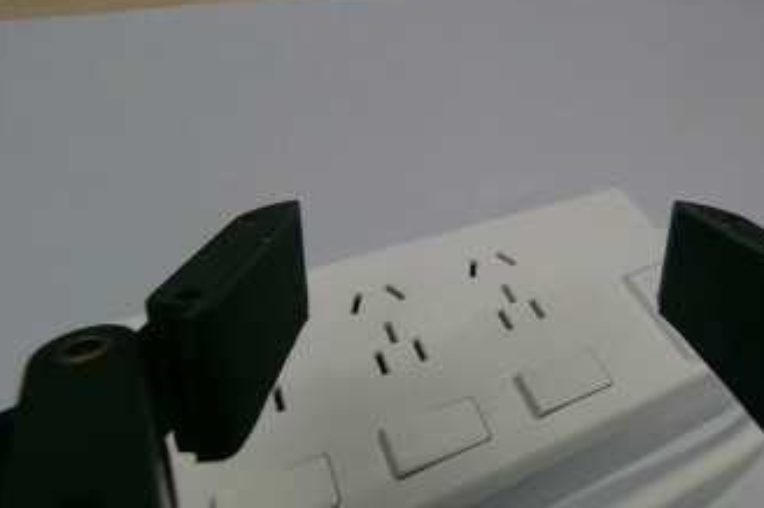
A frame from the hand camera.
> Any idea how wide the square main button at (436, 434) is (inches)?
0.5in
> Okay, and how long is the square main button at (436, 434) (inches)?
1.1in
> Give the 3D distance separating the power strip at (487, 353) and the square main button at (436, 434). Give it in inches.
1.2in
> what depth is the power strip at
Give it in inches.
6.5in
